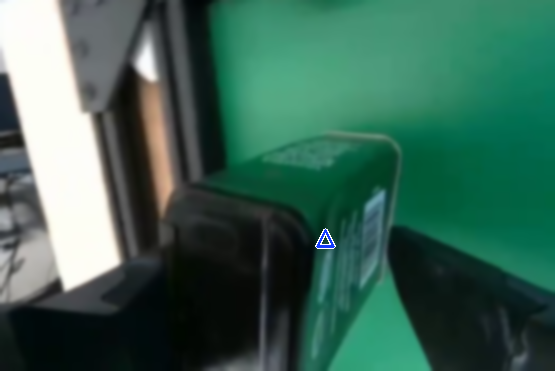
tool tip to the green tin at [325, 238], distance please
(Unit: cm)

~4.3 centimeters.

